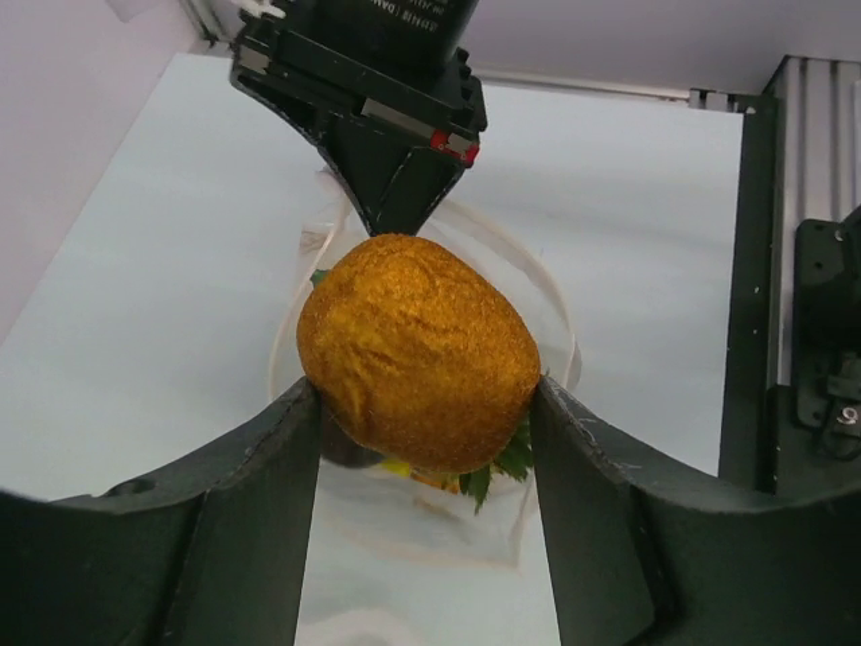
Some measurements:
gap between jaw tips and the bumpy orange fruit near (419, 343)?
0.028 m
